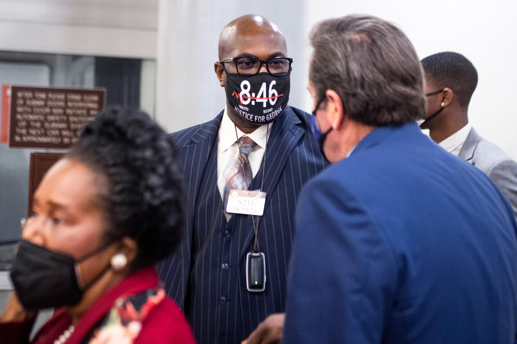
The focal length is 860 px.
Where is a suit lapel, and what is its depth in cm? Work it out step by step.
Location: (275, 160)
Endpoints: (239, 255), (292, 111)
Size in pixels = √((292 - 239)² + (255 - 111)²) = 153 px
Real size ≈ 30.9 cm
Depth = focal length × real size / size in pixels = 860 × 30.9 / 153 = 173.7 cm
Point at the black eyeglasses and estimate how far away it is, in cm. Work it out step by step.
Location: (258, 63)
Endpoints: (219, 61), (290, 66)
Size in pixels = √((290 - 219)² + (66 - 61)²) = 71 px
Real size ≈ 14.5 cm
Depth = focal length × real size / size in pixels = 860 × 14.5 / 71 = 175.6 cm
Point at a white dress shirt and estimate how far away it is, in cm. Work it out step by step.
Location: (233, 148)
Endpoints: (217, 186), (263, 124)
Size in pixels = √((263 - 217)² + (186 - 124)²) = 77 px
Real size ≈ 15.7 cm
Depth = focal length × real size / size in pixels = 860 × 15.7 / 77 = 175.4 cm
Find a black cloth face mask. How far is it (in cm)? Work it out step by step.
Location: (47, 277)
Endpoints: (11, 273), (97, 279)
Size in pixels = √((97 - 11)² + (279 - 273)²) = 86 px
Real size ≈ 11.8 cm
Depth = focal length × real size / size in pixels = 860 × 11.8 / 86 = 118.0 cm
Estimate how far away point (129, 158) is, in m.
1.17
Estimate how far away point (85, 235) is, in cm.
116.3
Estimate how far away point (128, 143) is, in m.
1.18
